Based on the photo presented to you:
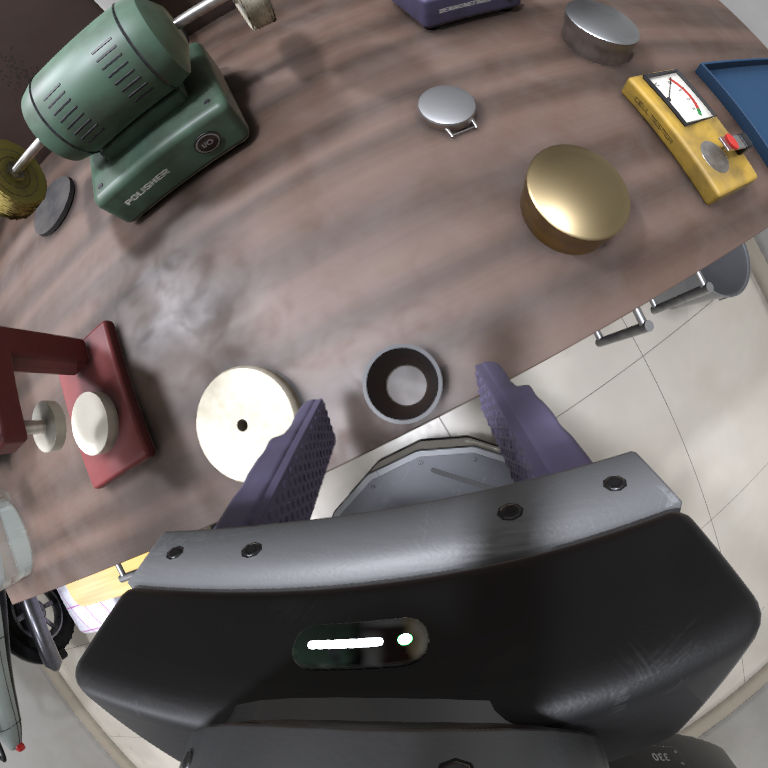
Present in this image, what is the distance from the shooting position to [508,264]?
0.230 m

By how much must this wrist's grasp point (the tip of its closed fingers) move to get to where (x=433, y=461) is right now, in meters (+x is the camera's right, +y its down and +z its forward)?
(0.091, 0.147, 0.591)

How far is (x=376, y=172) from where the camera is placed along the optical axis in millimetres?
244

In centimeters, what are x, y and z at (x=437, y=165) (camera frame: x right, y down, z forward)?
(3.7, -15.0, 23.8)

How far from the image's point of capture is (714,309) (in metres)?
0.912

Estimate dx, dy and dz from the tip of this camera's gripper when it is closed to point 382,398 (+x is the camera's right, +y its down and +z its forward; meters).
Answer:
(-0.010, -0.002, 0.035)

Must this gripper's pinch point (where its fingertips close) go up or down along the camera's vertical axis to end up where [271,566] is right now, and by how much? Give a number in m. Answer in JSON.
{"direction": "down", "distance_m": 0.024}

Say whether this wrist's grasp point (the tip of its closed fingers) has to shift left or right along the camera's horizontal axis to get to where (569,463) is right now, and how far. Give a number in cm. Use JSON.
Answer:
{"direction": "right", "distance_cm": 3.7}

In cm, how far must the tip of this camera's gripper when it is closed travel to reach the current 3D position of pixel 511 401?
6.6

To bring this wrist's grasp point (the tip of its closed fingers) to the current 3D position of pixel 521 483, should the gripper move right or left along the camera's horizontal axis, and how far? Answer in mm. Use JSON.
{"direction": "right", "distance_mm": 18}

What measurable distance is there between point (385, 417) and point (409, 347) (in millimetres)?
39

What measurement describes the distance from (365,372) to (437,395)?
40 millimetres

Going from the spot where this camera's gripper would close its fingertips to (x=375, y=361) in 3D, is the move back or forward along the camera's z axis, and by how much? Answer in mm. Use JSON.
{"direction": "forward", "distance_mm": 22}

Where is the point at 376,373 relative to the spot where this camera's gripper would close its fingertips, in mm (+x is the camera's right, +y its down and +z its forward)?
(-13, -15, 30)

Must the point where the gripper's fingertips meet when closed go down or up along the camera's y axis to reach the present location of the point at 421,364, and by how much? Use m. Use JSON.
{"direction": "up", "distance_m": 0.021}

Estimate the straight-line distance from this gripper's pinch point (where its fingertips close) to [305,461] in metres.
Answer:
0.060

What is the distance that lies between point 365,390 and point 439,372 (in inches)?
1.57

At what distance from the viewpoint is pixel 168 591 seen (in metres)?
0.061

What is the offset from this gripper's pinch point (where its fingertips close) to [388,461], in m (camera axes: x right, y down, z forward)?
(0.001, 0.161, 0.666)

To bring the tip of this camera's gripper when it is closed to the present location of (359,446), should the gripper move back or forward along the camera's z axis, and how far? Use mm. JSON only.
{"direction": "forward", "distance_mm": 55}
